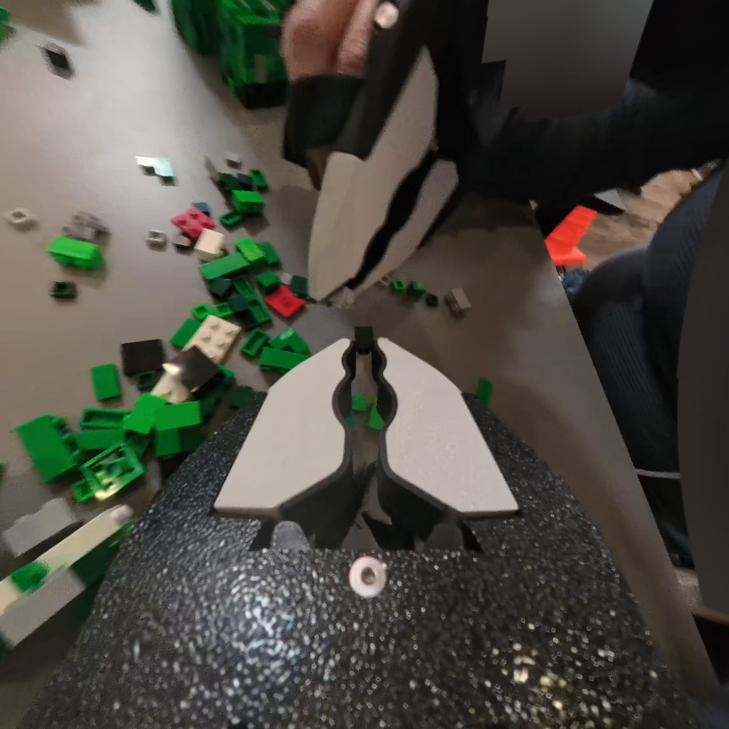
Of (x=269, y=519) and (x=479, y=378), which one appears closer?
(x=269, y=519)

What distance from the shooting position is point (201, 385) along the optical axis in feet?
0.431

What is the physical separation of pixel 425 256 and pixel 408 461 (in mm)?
194

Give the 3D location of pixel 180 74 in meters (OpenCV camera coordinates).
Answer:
(-0.137, -0.216, 0.228)

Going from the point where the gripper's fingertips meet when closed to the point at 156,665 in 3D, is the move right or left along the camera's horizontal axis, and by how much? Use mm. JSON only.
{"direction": "left", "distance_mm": 28}

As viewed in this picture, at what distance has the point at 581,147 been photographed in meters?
0.246

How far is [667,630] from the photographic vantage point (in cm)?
16.9

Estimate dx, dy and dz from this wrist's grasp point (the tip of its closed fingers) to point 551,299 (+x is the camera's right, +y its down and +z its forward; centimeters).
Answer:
(15.8, -4.5, 11.5)

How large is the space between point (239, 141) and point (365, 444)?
22.9 cm

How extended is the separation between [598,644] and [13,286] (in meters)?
0.227

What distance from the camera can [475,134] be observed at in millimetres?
139

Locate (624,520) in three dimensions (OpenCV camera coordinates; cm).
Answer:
(16.2, 9.7, 19.0)

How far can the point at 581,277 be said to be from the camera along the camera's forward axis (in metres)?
0.409

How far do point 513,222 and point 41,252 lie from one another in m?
0.337

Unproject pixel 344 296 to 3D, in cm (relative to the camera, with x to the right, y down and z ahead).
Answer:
(-0.9, -3.0, 13.5)

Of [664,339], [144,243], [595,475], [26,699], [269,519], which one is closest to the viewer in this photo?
[269,519]

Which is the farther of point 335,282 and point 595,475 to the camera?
point 595,475

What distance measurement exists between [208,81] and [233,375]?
9.68 inches

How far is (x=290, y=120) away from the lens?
0.123m

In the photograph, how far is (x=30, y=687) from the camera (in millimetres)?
95

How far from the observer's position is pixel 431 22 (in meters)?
0.097

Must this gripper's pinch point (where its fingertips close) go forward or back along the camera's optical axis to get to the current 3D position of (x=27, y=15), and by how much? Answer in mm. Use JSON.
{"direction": "forward", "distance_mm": 60}

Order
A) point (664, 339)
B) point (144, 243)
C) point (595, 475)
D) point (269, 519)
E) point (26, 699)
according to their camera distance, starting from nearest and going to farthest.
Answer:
point (269, 519) < point (26, 699) < point (144, 243) < point (595, 475) < point (664, 339)

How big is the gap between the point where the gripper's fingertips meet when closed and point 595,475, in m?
0.178

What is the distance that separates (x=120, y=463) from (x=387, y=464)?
0.367 ft

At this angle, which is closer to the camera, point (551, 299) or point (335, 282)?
point (335, 282)

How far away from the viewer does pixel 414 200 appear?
5.45 inches
